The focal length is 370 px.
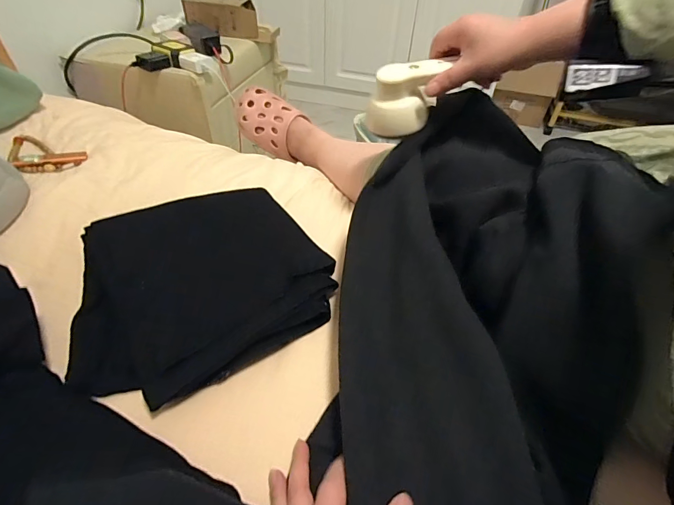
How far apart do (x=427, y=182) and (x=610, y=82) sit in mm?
189

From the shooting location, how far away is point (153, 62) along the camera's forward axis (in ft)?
2.96

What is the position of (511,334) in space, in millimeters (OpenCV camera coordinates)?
(163, 77, 346)

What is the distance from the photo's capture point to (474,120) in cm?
47.7

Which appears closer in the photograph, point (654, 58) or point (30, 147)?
point (654, 58)

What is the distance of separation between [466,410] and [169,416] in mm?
286

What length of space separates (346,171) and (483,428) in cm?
44.8

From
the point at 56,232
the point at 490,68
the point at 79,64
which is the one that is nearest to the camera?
the point at 490,68

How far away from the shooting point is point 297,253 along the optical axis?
47.4cm

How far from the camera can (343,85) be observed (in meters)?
1.88

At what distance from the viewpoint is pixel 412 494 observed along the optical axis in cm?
30.1

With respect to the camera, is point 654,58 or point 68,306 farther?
point 68,306

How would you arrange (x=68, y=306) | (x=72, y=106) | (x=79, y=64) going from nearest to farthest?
(x=68, y=306)
(x=72, y=106)
(x=79, y=64)

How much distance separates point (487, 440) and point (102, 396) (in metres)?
0.38

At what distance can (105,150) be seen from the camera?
66.0 centimetres

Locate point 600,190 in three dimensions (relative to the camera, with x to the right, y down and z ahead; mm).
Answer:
(236, -56, 330)

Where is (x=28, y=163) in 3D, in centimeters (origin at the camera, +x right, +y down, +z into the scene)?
(-52.6, -15.2, 62.9)

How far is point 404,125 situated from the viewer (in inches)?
18.12

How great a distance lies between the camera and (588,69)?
345mm

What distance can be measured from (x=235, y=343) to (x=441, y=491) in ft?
0.77

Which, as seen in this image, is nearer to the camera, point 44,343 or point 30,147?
point 44,343

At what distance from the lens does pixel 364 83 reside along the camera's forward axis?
185.5 centimetres

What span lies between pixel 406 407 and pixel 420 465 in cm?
4.8
